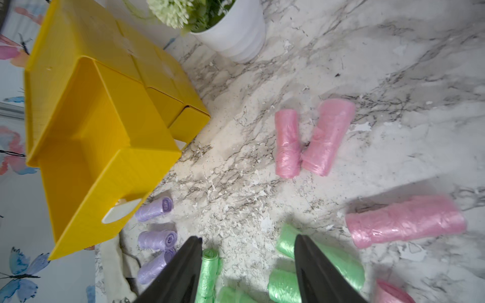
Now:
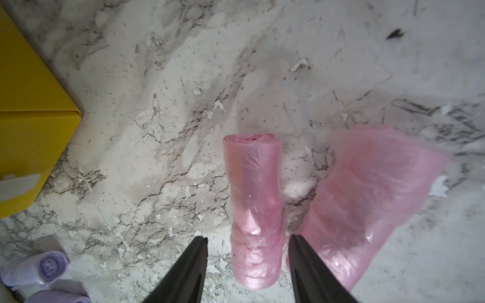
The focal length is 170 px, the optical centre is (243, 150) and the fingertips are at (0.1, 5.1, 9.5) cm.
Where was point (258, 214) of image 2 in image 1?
[288, 137]
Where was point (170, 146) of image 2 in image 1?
[249, 127]
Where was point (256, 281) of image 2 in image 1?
[286, 169]
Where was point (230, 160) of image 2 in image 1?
[277, 118]
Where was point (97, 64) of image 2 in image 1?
[222, 97]
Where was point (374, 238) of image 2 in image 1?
[333, 137]
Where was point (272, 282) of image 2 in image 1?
[294, 174]
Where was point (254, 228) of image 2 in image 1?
[286, 143]
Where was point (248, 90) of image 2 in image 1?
[285, 99]
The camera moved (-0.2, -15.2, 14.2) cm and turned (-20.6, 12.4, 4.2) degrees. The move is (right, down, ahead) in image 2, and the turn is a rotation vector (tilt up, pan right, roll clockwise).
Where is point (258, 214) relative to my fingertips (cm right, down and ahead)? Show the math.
Same point in image 1: (288, 137)
Lens distortion: small
With the camera's turn undone = (288, 137) rotated by (20.6, -12.4, -4.2) degrees = (249, 70)
Shift in y = 70 − 214 = -144 px
Pixels from centre = 70 − 150 = -80 px
Depth = (focal length × move down − pixels from centre × move ahead) / shift = (170 × (-15.2) − (-80) × 14.2) / (-144) = (-2584 − (-1136)) / (-144) = -1448 / (-144) = 10.1 cm
Right of the camera ≈ 0.9 cm
Down from the camera ≈ 3.5 cm
Offset = (right, down, depth) − fingertips = (0.9, 3.5, 10.1) − (0.1, 5.1, 9.5) = (0.8, -1.6, 0.6) cm
Would closing now pinch that exact spot? maybe
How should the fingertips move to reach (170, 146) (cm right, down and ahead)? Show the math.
Same point in image 1: (249, 127)
Lens distortion: small
With the camera's turn undone = (249, 127) rotated by (20.6, -12.4, -4.2) degrees = (205, 58)
Shift in y = 58 − 146 = -88 px
Pixels from centre = 58 − 150 = -92 px
Depth = (focal length × move down − pixels from centre × move ahead) / shift = (170 × (-15.2) − (-92) × 14.2) / (-88) = (-2584 − (-1306.4)) / (-88) = -1277.6 / (-88) = 14.5 cm
Right of the camera = (x − centre x) × depth / focal length = (170 − 243) × 14.5 / 170 = -6.2 cm
Down from the camera = (y − centre y) × depth / focal length = (146 − 150) × 14.5 / 170 = -0.3 cm
Offset = (right, down, depth) − fingertips = (-6.2, -0.3, 14.5) − (0.1, 5.1, 9.5) = (-6.3, -5.4, 5.0) cm
Would closing now pinch that exact spot? no
